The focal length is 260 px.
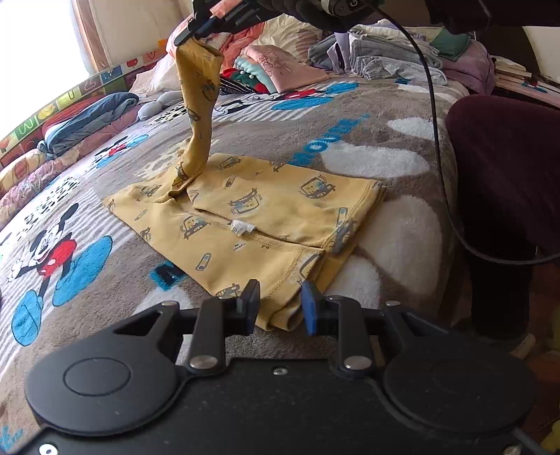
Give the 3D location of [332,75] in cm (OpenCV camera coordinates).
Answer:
(15.3, -45.5, 68.8)

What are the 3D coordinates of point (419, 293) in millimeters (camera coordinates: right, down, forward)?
(95, 47, 157)

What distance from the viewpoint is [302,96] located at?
21.47 inches

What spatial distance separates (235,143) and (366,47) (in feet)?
1.579

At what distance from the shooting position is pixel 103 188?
42.3 cm

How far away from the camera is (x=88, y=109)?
3.212 ft

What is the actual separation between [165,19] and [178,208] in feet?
6.849

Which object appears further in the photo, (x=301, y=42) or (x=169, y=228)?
(x=301, y=42)

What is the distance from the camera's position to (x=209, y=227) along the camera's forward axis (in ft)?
0.753

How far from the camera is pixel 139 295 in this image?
188 mm

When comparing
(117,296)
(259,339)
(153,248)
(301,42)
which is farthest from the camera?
(301,42)

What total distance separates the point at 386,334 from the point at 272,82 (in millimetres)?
670

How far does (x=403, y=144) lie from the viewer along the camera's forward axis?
0.282m

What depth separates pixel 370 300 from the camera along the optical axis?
0.502 feet

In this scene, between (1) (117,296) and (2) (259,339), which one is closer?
(2) (259,339)

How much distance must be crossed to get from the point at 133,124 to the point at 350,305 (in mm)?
1306

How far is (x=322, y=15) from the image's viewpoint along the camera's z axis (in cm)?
18.2
